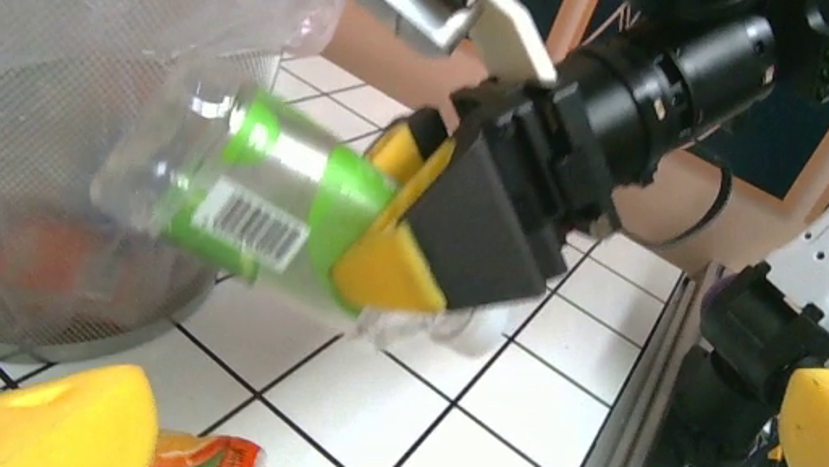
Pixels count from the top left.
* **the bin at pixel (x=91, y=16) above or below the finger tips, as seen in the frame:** above
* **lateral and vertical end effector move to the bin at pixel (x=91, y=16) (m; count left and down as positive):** (0.160, -0.009)
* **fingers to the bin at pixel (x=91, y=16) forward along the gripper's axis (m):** 0.201
